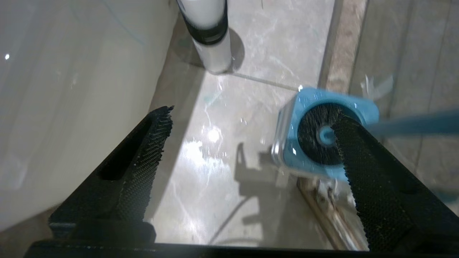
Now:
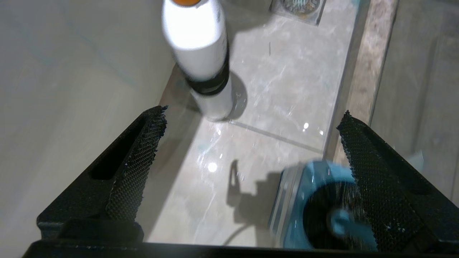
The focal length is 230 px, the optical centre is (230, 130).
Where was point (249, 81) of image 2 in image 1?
[245, 35]
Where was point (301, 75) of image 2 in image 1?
[293, 25]
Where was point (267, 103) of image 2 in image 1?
[263, 54]
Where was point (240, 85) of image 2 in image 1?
[237, 39]
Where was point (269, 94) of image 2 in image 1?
[265, 45]
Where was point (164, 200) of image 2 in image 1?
[178, 147]
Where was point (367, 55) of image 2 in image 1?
[352, 0]
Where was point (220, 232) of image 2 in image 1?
[229, 169]
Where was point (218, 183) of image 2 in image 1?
[224, 128]
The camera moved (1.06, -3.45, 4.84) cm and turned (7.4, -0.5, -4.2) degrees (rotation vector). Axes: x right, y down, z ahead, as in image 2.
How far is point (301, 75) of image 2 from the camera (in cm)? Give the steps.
Same point in image 1: (293, 25)
Lens distortion: small
With the camera's turn undone = (293, 25) rotated by (-7.4, 0.5, 4.2) degrees = (298, 63)
Shift in y = 63 - 75 = -12 px
Pixels from centre = 63 - 130 = -67 px
Depth = (focal length · move down - pixels from centre · move ahead) / shift = (230 · (-3.45) - (-67) · 4.84) / (-12) = (-793.5 - (-324.28)) / (-12) = -469.22 / (-12) = 39.1 cm
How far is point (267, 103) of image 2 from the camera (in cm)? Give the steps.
Same point in image 1: (263, 54)
Lens distortion: small
With the camera's turn undone = (263, 54) rotated by (-7.4, 0.5, 4.2) degrees = (268, 88)
Shift in y = 88 - 103 = -15 px
Pixels from centre = 88 - 130 = -42 px
Depth = (focal length · move down - pixels from centre · move ahead) / shift = (230 · (-3.45) - (-42) · 4.84) / (-15) = (-793.5 - (-203.28)) / (-15) = -590.22 / (-15) = 39.3 cm
